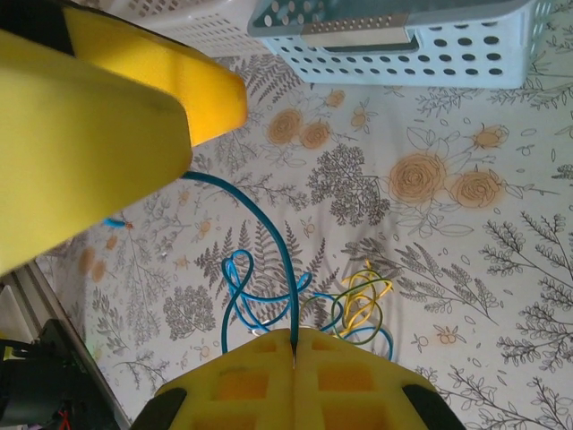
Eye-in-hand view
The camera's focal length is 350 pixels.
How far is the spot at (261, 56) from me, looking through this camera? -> 16.0 inches
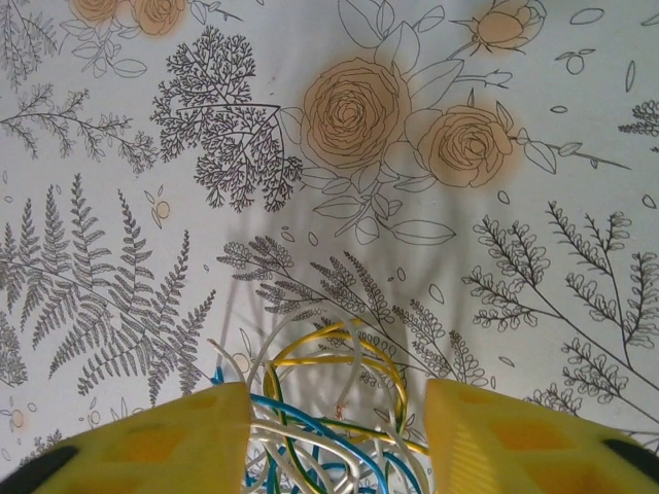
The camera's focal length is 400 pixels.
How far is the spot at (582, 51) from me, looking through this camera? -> 4.6 inches
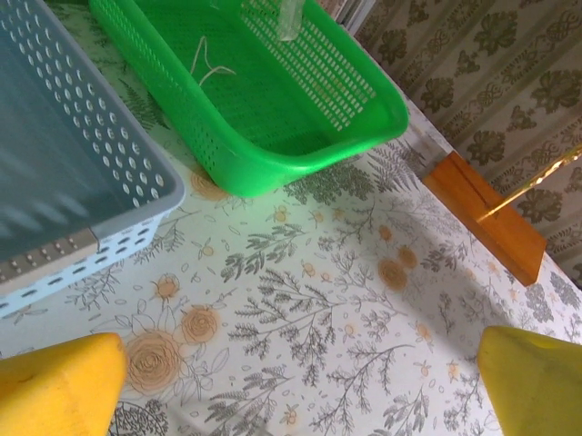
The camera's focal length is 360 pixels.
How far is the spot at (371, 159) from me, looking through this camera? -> 19.7 inches
